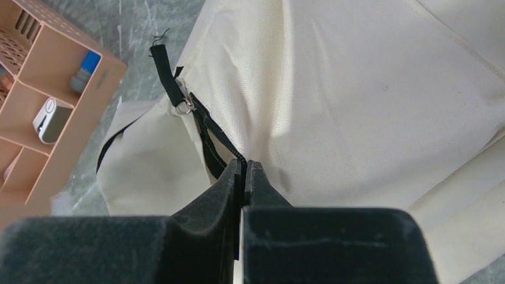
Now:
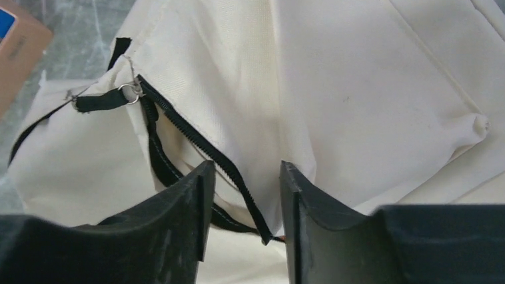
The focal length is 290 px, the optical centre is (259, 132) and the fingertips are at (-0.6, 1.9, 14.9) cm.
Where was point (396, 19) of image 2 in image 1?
[425, 16]
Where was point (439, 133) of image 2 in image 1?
[485, 112]
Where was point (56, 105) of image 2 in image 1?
[129, 122]
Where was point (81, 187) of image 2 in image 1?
[151, 189]
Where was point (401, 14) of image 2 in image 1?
[429, 11]
